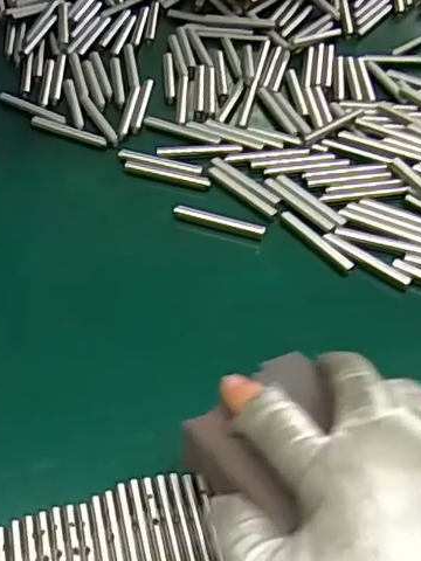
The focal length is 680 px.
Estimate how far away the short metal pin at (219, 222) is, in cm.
42.2
